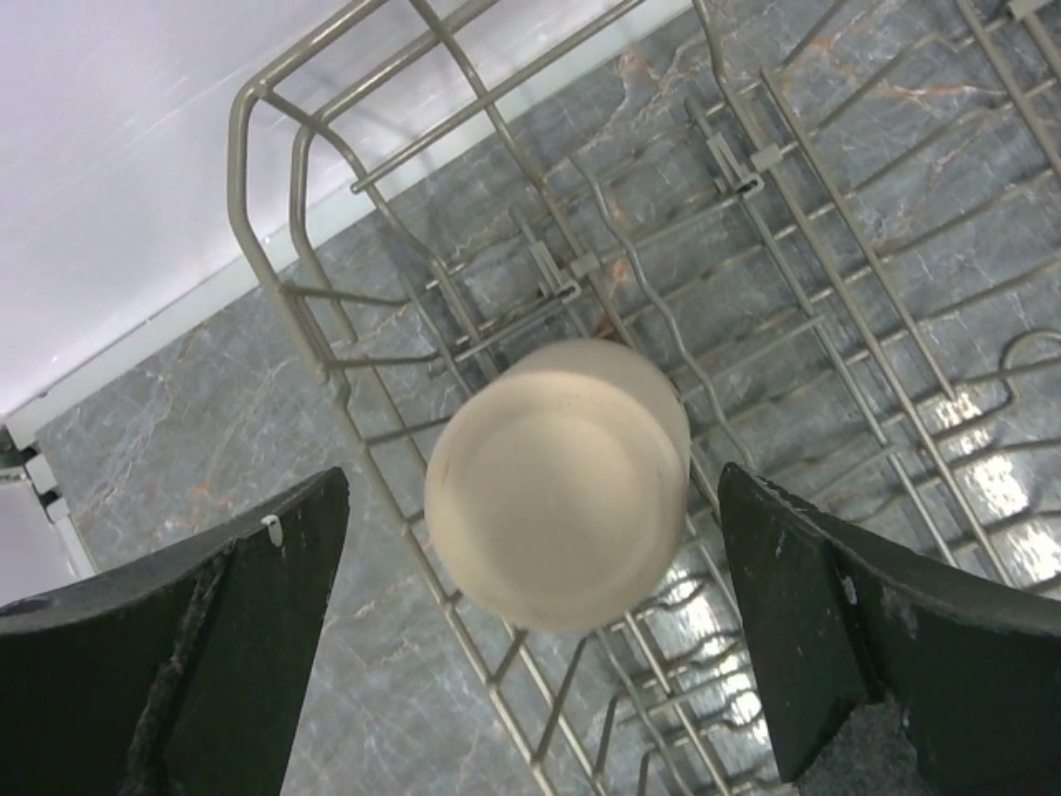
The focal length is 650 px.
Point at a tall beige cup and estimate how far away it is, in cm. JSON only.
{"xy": [556, 485], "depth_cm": 14.8}
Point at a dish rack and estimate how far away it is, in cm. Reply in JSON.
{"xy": [239, 179], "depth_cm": 21.2}
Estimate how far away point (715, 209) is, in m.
0.261
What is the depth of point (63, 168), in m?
0.229
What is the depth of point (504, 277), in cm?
29.4
